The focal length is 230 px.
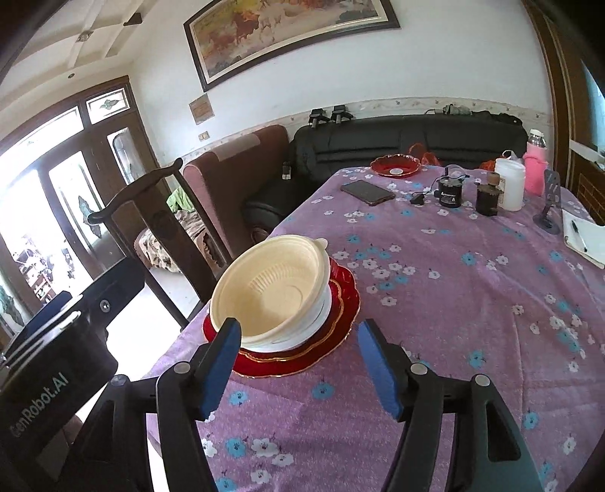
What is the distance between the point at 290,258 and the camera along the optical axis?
29.1 cm

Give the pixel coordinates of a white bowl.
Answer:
[321,315]

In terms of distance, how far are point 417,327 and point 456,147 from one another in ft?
4.75

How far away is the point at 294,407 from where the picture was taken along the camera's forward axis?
0.21m

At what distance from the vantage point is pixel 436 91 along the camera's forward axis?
108.3 cm

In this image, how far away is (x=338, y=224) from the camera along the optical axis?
48.3 cm

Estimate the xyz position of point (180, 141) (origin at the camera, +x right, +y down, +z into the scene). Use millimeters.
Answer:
(-1486, -1500, 2361)

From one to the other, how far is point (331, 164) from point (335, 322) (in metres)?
1.50

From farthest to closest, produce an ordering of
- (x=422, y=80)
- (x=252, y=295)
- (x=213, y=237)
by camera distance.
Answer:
1. (x=422, y=80)
2. (x=213, y=237)
3. (x=252, y=295)

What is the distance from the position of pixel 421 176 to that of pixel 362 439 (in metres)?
0.65

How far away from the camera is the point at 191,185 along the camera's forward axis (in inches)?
49.36

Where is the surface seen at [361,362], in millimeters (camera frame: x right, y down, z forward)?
(70, 114, 238)

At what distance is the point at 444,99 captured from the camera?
1090mm

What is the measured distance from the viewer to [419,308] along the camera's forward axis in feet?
0.89

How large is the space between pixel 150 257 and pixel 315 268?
2.54 meters

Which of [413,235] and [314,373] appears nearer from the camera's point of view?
[314,373]

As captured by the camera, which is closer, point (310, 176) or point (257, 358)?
point (257, 358)

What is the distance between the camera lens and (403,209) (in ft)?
1.55
